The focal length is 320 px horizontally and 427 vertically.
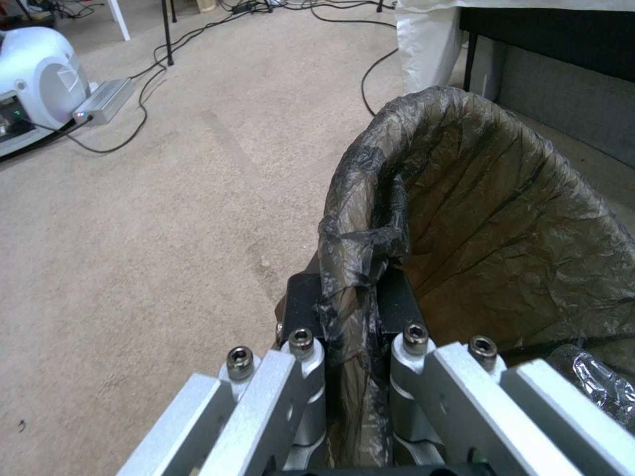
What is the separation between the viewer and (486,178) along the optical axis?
0.625 feet

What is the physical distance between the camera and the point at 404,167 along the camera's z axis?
16.4 cm

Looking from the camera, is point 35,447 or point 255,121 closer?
point 35,447

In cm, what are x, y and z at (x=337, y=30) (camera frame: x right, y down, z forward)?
(10.3, -77.4, 156.2)

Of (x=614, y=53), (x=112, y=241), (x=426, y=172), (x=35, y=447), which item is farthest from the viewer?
(x=112, y=241)

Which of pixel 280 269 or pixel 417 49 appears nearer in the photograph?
pixel 280 269

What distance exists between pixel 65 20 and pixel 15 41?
133.4 cm

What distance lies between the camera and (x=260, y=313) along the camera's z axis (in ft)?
2.163

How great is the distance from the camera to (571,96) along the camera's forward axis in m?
0.825

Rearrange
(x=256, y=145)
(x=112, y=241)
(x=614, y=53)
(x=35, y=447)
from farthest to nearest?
(x=256, y=145) > (x=112, y=241) > (x=614, y=53) > (x=35, y=447)

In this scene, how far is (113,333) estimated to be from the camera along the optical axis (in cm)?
66.4

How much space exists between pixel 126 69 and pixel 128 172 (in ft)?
2.517

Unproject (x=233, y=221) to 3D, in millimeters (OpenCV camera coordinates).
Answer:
(-213, -38, 829)

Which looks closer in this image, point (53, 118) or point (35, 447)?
point (35, 447)

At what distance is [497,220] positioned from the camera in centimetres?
20.0

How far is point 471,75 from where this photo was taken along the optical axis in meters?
0.953

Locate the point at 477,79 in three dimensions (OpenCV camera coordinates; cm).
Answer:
(47.5, -36.1, 94.4)

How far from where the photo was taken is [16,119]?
3.615 feet

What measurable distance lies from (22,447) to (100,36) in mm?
1970

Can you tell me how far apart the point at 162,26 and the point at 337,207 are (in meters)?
2.203

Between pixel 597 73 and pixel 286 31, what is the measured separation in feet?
4.290

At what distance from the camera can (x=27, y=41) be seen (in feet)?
3.798

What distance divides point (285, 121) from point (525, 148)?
98.8 centimetres
